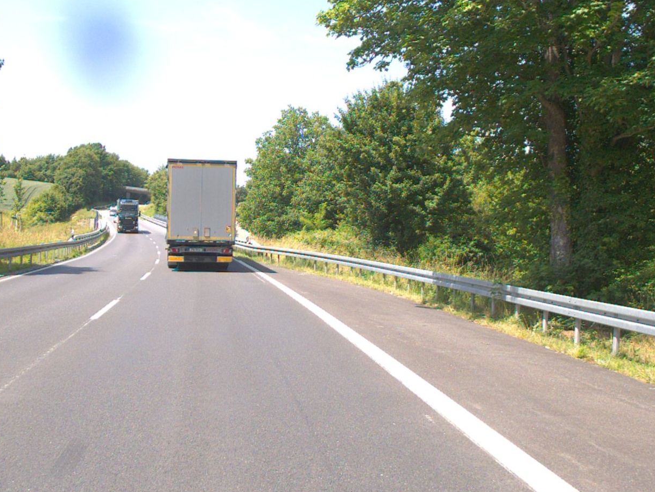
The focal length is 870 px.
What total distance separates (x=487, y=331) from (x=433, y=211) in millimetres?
21940

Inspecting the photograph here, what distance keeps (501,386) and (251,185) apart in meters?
70.7

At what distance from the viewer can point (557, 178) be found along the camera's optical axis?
690 inches

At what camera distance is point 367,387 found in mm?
8283

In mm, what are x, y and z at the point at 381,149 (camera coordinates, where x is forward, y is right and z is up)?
(36476, 2249, 3857)

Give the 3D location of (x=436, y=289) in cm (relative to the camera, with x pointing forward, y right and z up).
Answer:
(2284, 281, -107)

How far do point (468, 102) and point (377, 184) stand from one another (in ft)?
57.8

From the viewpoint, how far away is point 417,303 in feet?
64.9

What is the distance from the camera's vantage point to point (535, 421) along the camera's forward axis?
7.08 meters

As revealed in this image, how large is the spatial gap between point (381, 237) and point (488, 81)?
2121cm

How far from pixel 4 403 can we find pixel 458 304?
14.0m

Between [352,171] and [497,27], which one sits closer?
[497,27]

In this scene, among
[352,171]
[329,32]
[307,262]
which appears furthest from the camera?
[352,171]

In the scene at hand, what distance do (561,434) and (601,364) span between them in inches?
206

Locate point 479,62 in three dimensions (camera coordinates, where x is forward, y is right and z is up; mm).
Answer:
(17303, 2973, 3435)

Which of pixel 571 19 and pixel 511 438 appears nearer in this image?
pixel 511 438

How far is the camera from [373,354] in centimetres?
1036

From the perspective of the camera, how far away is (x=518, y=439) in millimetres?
6472

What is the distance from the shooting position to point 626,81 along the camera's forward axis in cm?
1535

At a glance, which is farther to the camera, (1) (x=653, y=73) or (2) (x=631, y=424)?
(1) (x=653, y=73)

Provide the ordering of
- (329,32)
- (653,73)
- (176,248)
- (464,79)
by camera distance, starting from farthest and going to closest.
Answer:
(176,248) → (329,32) → (464,79) → (653,73)

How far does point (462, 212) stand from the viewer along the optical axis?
127ft

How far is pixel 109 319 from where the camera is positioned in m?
13.4
